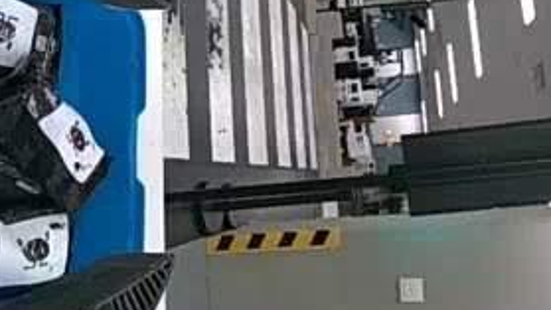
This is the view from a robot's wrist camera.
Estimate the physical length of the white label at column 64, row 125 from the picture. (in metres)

0.060 m

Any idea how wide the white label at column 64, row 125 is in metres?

0.032 m

